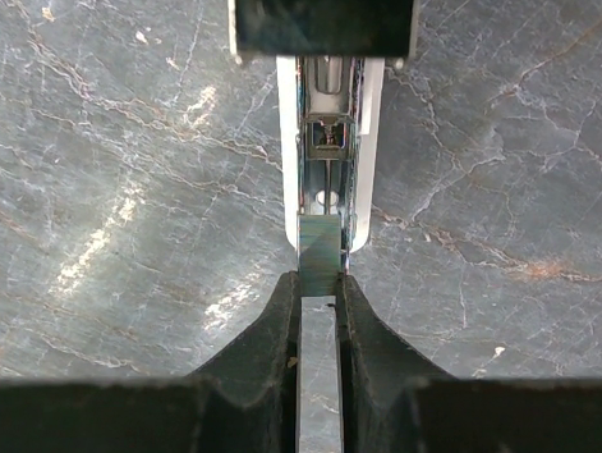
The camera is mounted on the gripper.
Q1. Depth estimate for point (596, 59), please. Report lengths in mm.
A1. approximately 140 mm

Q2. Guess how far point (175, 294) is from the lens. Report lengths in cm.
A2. approximately 22.0 cm

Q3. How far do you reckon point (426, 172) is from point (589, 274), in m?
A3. approximately 0.090 m

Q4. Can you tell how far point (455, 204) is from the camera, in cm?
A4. approximately 17.8 cm

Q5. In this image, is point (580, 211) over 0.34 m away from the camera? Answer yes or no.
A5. no

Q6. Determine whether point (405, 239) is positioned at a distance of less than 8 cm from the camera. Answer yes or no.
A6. no

